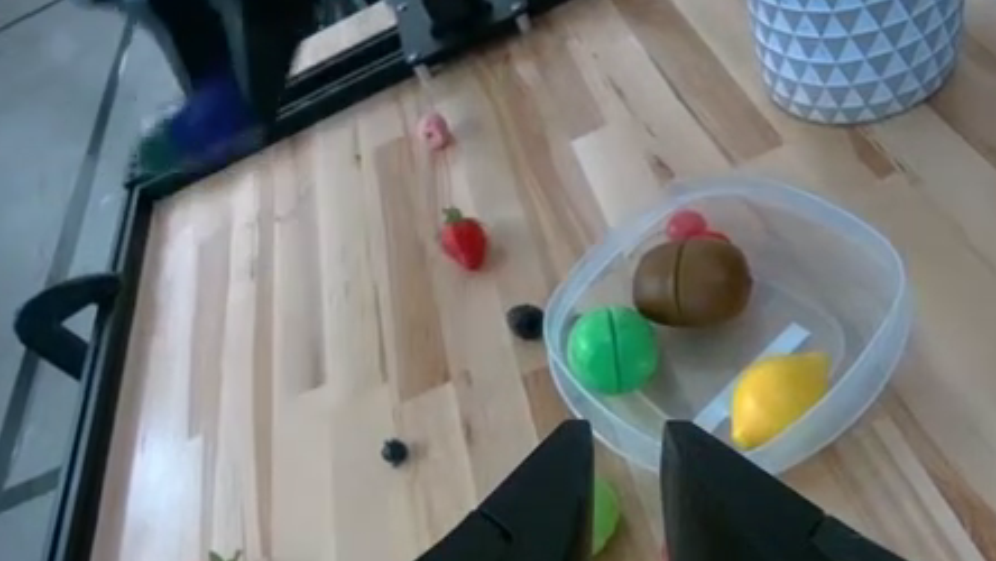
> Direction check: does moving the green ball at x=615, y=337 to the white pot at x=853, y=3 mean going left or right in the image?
right
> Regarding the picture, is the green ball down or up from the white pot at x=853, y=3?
down
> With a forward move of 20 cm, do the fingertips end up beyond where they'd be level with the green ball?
no
